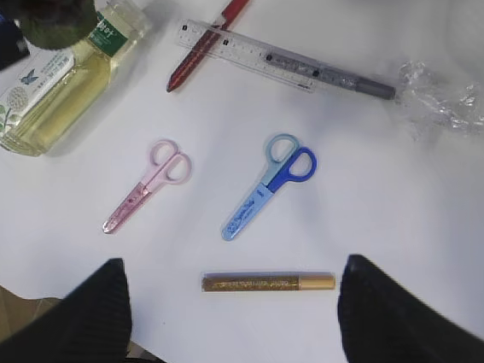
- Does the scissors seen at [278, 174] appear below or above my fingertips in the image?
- Above.
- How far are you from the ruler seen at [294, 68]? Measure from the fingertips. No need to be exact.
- Roughly 0.33 m.
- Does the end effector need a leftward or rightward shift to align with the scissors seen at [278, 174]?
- Right.
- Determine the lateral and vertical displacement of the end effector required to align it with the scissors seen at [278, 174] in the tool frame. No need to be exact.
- Right 0.05 m; down 0.09 m.
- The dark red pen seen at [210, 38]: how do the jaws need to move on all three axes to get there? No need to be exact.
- Left 0.01 m; up 0.03 m; forward 0.36 m.
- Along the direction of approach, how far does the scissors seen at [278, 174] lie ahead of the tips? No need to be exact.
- Roughly 0.28 m.
